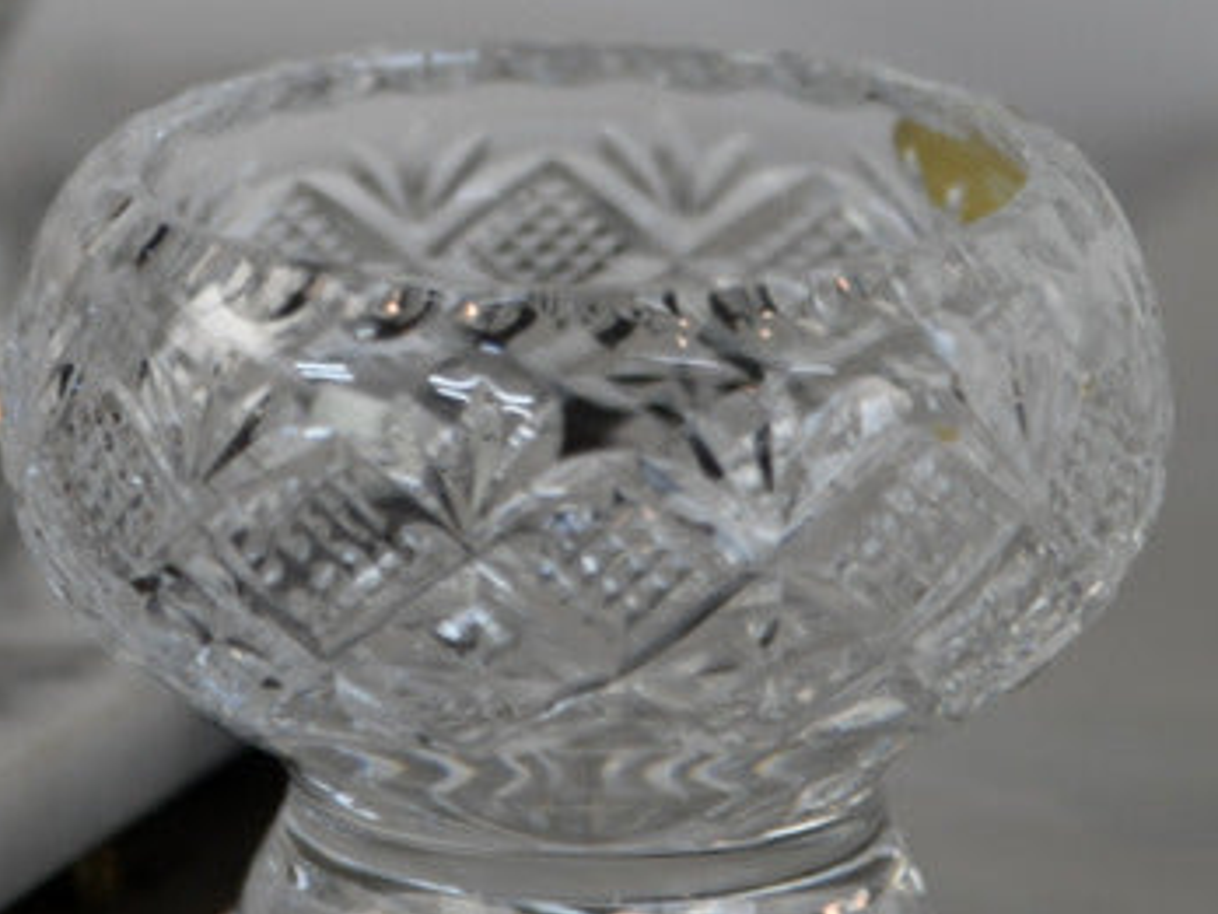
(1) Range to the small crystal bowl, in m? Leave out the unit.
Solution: 0.697
